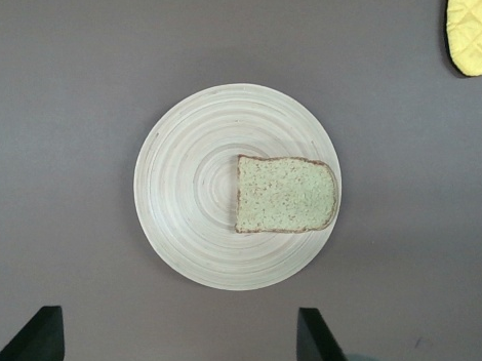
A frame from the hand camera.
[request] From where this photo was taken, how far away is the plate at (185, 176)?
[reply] About 60.2 cm
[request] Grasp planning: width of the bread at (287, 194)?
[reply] About 14.4 cm
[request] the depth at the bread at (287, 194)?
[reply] About 57.7 cm
